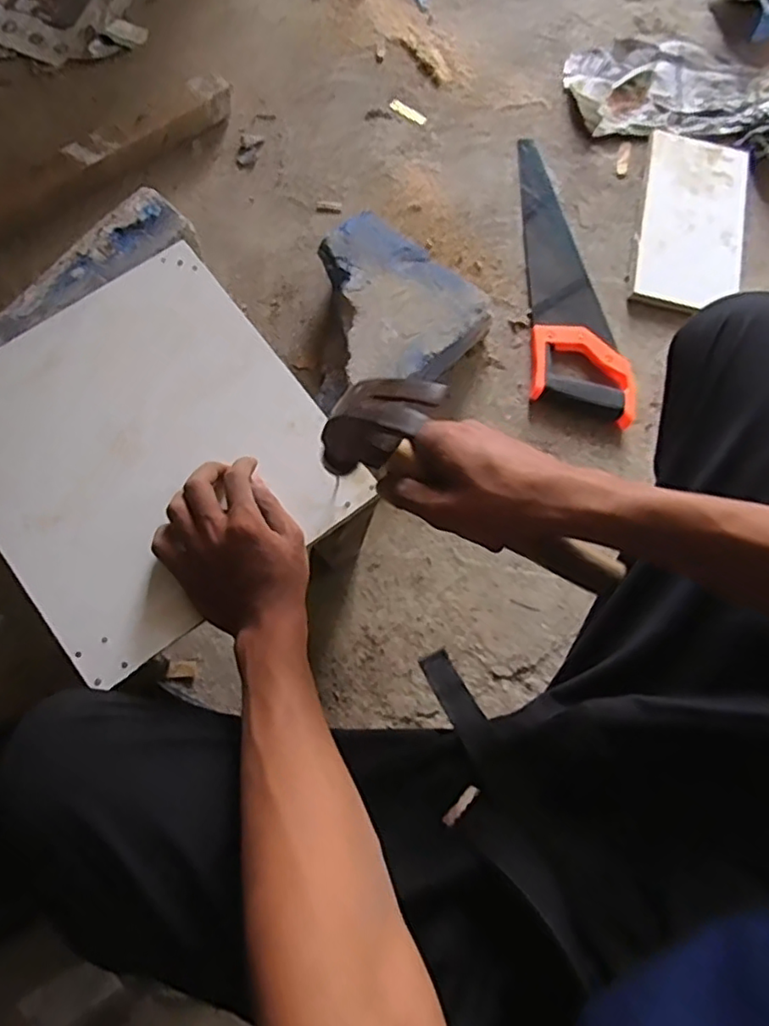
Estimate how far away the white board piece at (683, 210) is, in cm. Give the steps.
Opposite edges: (703, 141), (680, 311)
Actual size ≈ 23.1 cm
Apparent size = √((703 - 680)² + (311 - 141)²) = 172 px
Focal length ≈ 610 px
Distance = focal length · actual size / apparent size = 610 · 23.1 / 172 = 81.9 cm
